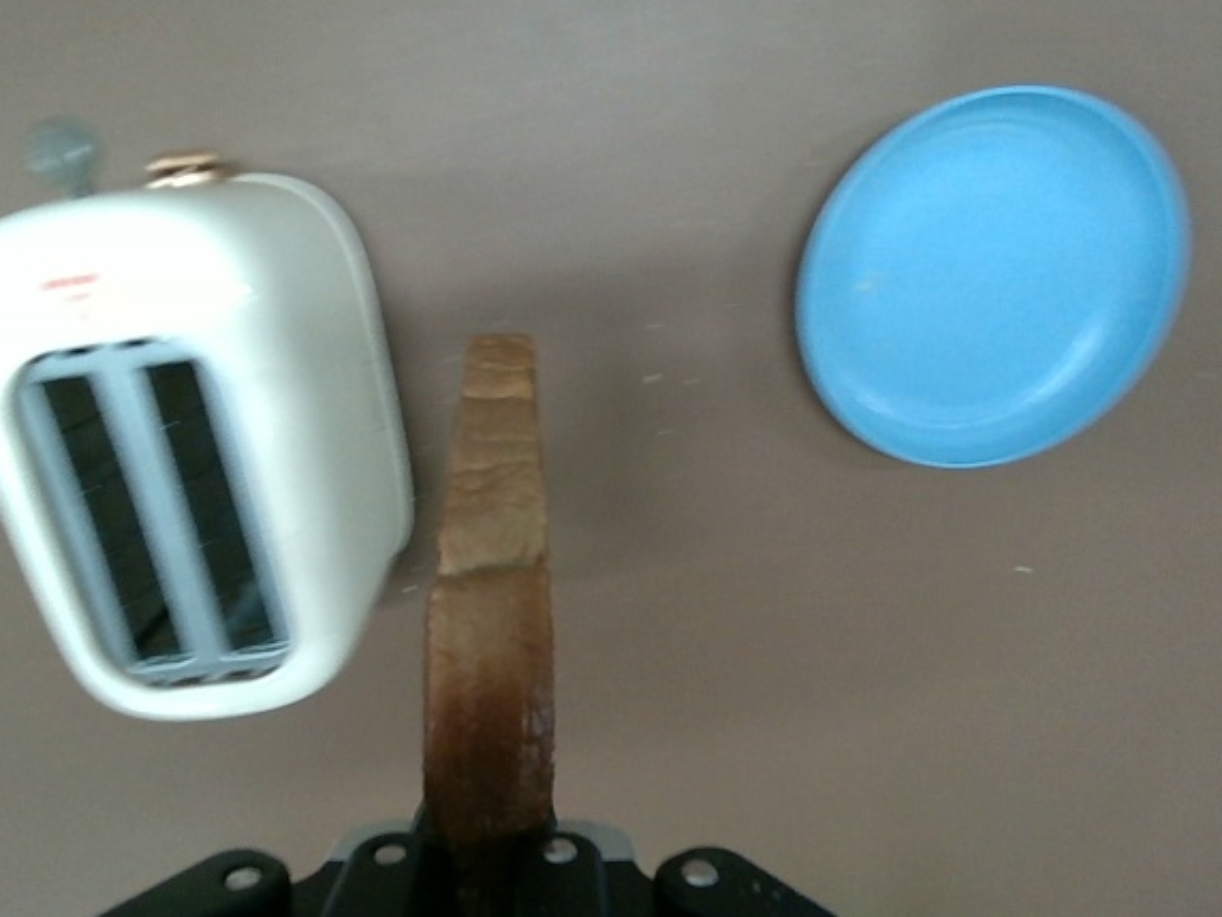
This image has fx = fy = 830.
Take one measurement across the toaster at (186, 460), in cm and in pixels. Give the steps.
True size ~ 21.6 cm
Opposite edges: (132, 191), (237, 713)
Size in the image = sqrt((237 - 132)**2 + (713 - 191)**2) = 532 px
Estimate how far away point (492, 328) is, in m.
0.46
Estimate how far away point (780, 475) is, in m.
0.49
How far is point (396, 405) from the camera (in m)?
0.48
